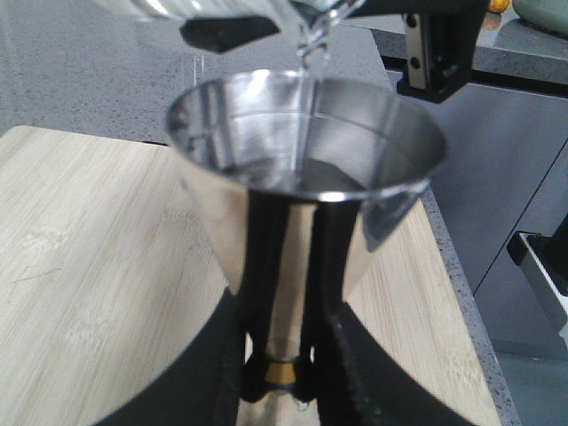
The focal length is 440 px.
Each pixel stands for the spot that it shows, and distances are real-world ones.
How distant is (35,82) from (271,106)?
0.351 m

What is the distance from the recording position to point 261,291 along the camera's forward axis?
3.31 inches

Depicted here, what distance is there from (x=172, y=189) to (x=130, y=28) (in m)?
0.347

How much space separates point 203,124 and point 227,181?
0.133ft

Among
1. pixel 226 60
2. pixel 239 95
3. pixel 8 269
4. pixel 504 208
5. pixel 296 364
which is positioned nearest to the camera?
pixel 296 364

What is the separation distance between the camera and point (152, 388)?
0.215ft

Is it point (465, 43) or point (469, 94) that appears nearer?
point (465, 43)

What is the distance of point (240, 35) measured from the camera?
0.354 feet

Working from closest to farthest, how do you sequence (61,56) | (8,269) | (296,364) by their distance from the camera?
(296,364)
(8,269)
(61,56)

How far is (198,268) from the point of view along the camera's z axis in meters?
0.218

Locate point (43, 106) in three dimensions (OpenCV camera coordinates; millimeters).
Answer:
(-195, -72, 356)

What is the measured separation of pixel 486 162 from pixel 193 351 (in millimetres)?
848

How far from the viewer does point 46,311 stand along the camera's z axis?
18.8 centimetres

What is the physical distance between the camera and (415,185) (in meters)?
0.076

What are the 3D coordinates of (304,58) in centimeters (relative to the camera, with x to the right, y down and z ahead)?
(0.4, -3.0, 9.6)

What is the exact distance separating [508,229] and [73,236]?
893mm

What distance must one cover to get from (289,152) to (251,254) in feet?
0.171

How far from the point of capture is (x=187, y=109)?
100 millimetres

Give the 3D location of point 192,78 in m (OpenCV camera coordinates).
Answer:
(-0.093, -0.117, 0.440)

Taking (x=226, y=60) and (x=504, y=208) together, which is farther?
(x=504, y=208)

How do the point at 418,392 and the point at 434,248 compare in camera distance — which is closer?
the point at 418,392

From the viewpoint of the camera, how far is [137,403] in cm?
6.2

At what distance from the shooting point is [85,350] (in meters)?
0.177
